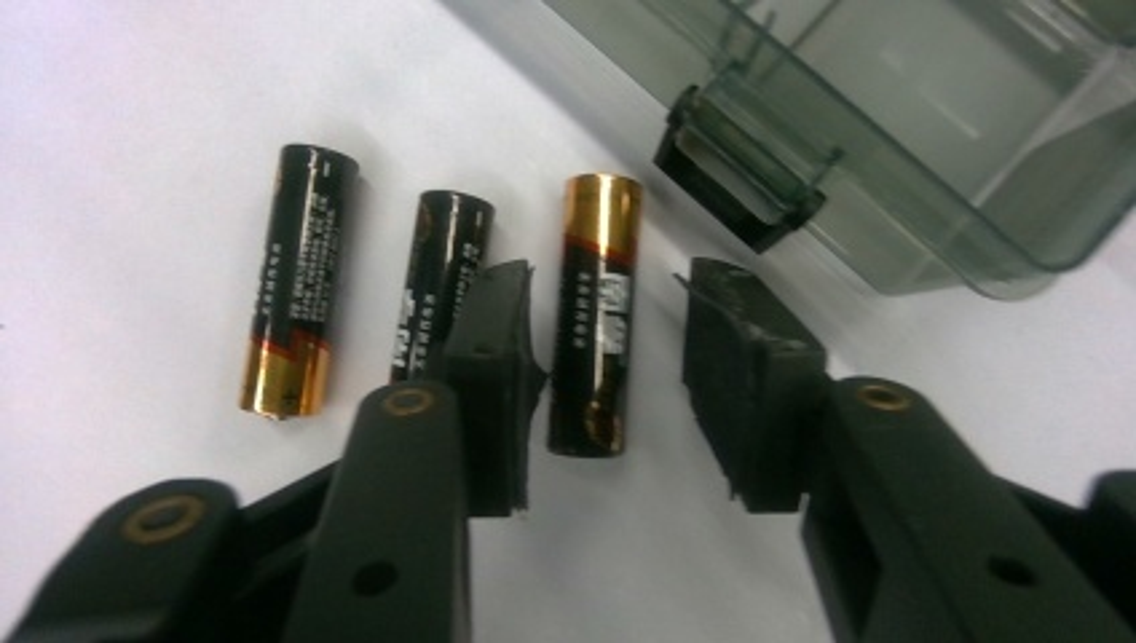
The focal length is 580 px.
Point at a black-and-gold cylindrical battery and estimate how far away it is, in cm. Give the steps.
Pixel: (596, 312)
Endpoints: (584, 457), (604, 174)
Apparent size = sqrt((604 - 584)^2 + (457 - 174)^2) = 284 px
Actual size ≈ 5.0 cm
Distance = focal length * actual size / apparent size = 580 * 5.0 / 284 = 10.2 cm
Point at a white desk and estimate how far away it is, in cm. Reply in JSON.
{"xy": [132, 132], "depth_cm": 12.0}
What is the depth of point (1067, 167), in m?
0.089
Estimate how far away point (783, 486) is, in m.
0.076
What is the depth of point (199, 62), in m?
0.120
